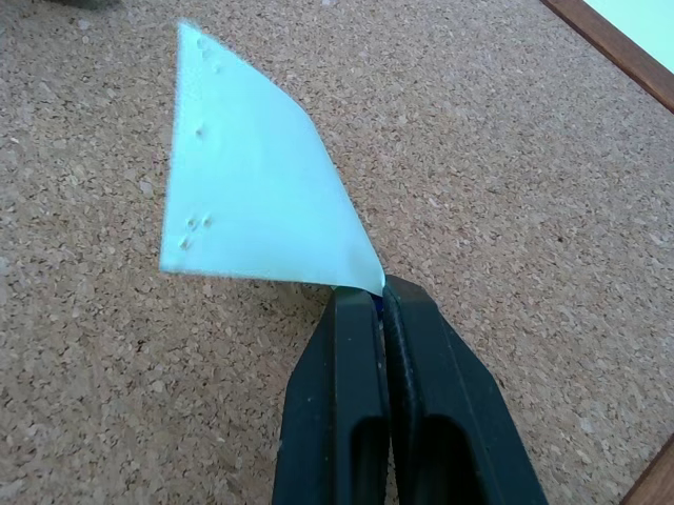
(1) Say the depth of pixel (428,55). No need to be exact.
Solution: Roughly 16 cm from the viewpoint.
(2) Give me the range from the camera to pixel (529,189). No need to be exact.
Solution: 13 cm or so.
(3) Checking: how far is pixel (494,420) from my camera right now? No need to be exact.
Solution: About 6 cm from the camera.
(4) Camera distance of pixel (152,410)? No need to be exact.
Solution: Approximately 9 cm.
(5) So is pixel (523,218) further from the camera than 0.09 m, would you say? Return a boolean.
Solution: true
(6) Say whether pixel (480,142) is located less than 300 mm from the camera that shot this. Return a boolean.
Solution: true
